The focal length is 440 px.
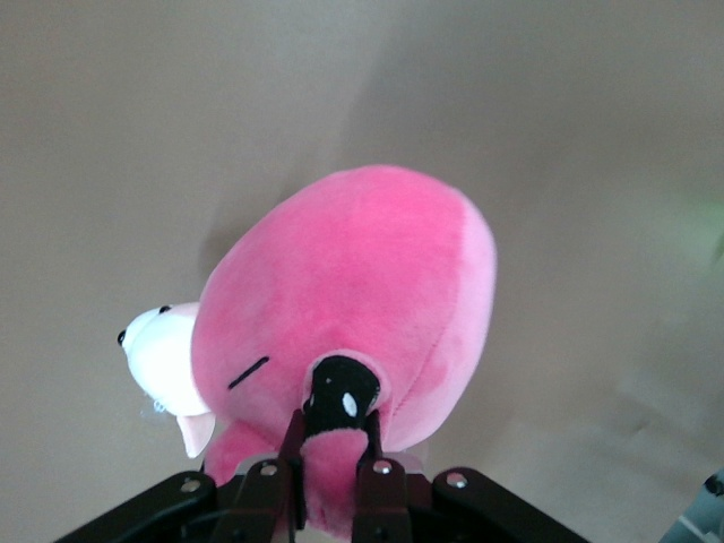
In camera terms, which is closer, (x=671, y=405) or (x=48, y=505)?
(x=48, y=505)

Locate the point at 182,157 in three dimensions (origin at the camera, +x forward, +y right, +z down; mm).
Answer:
(478, -199, -127)

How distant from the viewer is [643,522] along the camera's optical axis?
690mm

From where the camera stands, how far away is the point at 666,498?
0.680 meters

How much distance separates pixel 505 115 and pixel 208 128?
1.081 feet

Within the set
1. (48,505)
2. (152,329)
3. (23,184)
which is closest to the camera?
(152,329)

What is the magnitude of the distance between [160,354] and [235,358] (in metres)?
0.240

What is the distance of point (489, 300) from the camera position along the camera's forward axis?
20.7cm

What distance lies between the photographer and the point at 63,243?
492 mm

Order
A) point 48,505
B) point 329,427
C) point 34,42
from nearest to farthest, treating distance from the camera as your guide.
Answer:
point 329,427, point 34,42, point 48,505

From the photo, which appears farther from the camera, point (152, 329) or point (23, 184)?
point (23, 184)

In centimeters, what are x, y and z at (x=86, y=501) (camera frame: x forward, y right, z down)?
(59.0, -37.8, 31.1)

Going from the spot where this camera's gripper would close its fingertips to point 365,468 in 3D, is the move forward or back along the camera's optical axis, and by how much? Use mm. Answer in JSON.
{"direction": "back", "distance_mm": 46}

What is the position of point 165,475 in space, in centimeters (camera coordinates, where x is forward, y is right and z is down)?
(58.8, -27.0, 27.4)

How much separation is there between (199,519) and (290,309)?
7.8 cm

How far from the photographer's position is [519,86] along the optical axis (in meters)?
0.486

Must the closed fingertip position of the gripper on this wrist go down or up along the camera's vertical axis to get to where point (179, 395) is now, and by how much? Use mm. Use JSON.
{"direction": "down", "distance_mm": 45}

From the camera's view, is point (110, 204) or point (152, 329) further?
point (110, 204)

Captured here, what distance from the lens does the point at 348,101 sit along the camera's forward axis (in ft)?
1.561

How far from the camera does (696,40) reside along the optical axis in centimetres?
48.8

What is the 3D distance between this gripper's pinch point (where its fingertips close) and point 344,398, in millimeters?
34

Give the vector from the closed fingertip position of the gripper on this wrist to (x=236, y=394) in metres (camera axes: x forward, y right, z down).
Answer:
(0.004, -0.038, -0.013)

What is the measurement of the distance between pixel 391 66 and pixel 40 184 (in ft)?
1.323

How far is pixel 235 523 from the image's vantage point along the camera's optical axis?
89 millimetres

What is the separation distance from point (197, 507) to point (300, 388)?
58 mm

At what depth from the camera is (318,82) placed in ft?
1.534

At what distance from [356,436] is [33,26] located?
53.1 centimetres
